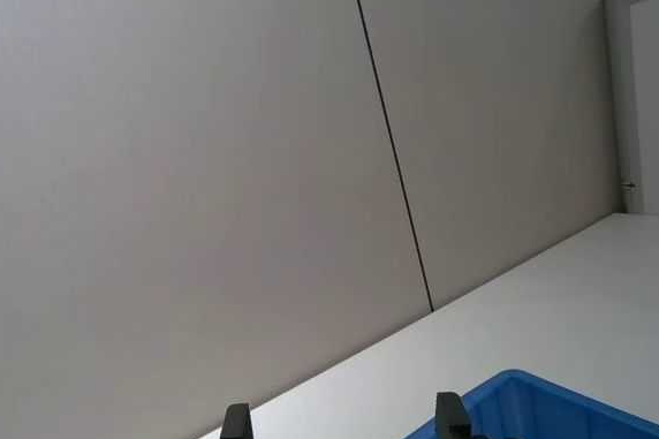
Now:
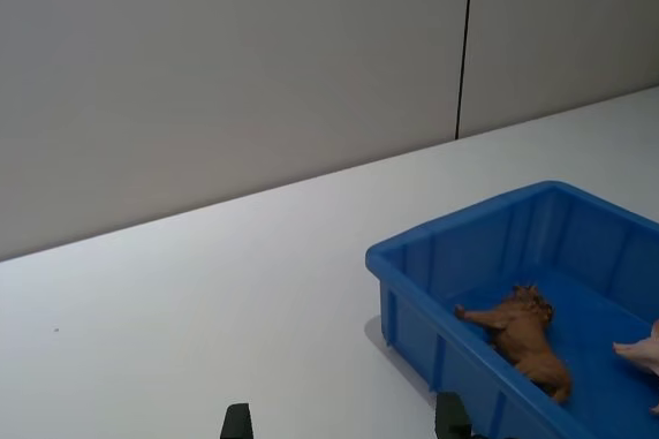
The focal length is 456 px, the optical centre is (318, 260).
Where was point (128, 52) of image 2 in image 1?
[123, 321]
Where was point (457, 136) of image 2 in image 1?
[432, 307]
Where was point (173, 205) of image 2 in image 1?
out of view
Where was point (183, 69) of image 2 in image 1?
[172, 322]
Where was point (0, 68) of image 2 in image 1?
[17, 363]
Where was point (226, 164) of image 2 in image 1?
[222, 390]
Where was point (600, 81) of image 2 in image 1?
[547, 228]
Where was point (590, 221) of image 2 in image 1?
[552, 406]
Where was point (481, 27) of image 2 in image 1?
[423, 218]
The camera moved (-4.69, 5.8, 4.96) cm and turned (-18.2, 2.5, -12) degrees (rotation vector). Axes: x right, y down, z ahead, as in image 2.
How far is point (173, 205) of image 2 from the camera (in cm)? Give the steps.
Same point in image 1: out of view, so can't triangulate
Depth ≈ 49.6 cm
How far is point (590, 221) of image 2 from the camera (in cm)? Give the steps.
Same point in image 1: (552, 406)
Lens distortion: small
Corrected for the turn = (552, 406) rotated by (18.2, -2.5, 12) degrees = (496, 295)
Shift in x = 496 - 590 = -94 px
Pixels from centre = 496 - 318 = 178 px
Depth = (focal length * move right - pixels from centre * move ahead) / shift = (456 * (-4.69) - 178 * 4.96) / (-94) = (-2138.64 - 882.88) / (-94) = -3021.52 / (-94) = 32.1 cm
